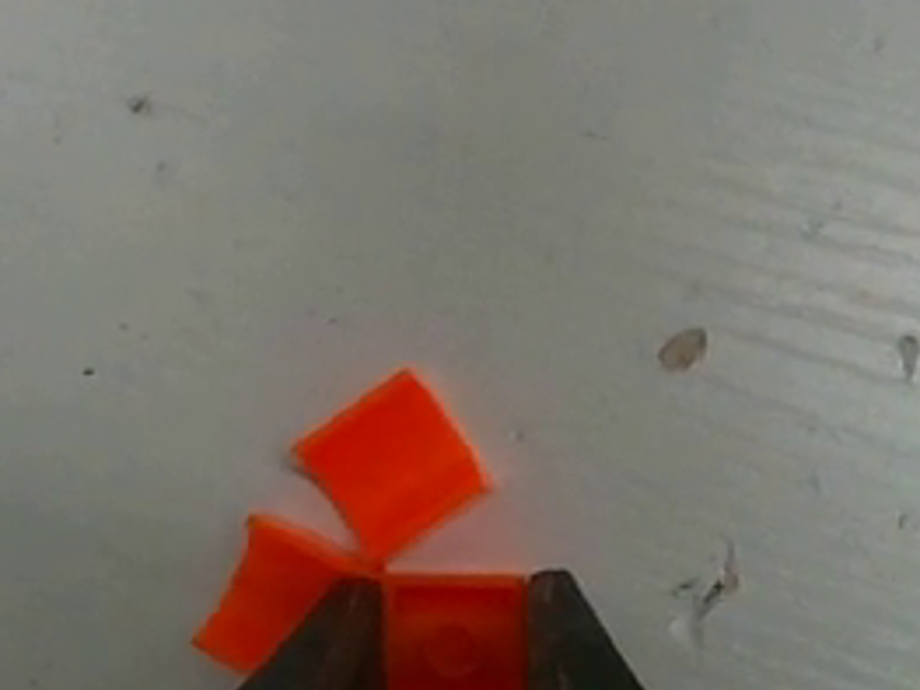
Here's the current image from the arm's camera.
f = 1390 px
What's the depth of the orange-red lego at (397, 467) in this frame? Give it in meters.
0.151 meters

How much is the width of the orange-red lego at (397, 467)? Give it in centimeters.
1.5 centimeters

